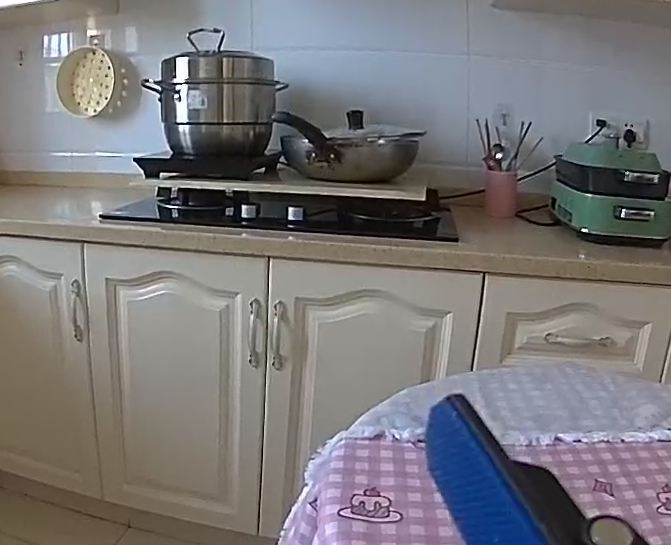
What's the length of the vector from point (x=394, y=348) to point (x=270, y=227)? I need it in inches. roughly 13.4 in
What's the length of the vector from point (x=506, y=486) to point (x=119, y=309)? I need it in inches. roughly 49.0 in
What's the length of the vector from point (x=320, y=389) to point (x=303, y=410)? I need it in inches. roughly 2.4 in
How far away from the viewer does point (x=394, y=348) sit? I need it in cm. I'd say 117.2 cm.
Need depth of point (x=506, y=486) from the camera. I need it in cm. I'd say 9.8 cm.
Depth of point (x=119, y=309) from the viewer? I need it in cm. It's 124.5 cm away.
